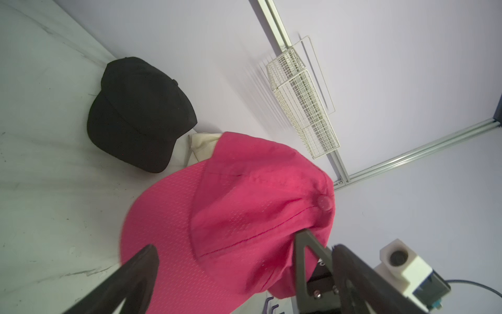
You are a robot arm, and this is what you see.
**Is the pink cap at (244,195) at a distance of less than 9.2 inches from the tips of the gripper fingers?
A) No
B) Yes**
B) Yes

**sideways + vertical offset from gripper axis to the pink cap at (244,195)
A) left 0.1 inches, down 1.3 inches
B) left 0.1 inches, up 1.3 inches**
A) left 0.1 inches, down 1.3 inches

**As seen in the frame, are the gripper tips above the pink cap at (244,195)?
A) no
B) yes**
A) no

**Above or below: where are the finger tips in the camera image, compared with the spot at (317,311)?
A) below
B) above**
B) above

